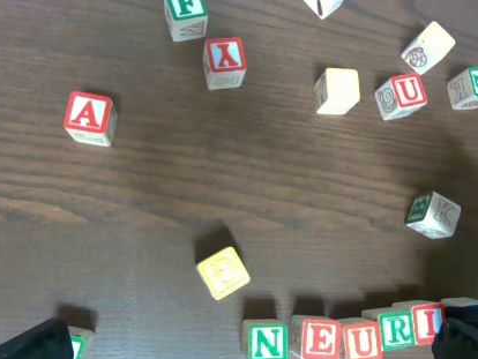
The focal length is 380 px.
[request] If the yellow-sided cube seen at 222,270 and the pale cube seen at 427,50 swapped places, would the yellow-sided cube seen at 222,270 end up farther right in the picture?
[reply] yes
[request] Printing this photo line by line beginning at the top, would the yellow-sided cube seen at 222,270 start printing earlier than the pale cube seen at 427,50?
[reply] no
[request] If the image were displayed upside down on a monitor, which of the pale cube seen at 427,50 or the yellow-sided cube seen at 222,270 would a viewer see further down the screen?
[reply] the pale cube
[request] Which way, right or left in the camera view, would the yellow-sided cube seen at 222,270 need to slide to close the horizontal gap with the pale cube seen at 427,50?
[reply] right
